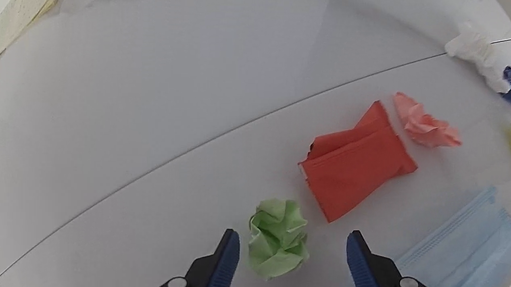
1. Sweeping a ruler's edge top-to-bottom across the picture, which object does it meet first, the pink wad or the blue face mask?
The pink wad.
2. Zoomed in at the top of this image and scrolling down, which of the blue face mask or the pink wad comes into view first?
The pink wad.
3. Would tapping the pink wad from the right move it closer to the middle of the image?
Yes.
4. To shove the blue face mask toward the middle of the image, which side of it do you press on, left or right?
Right.
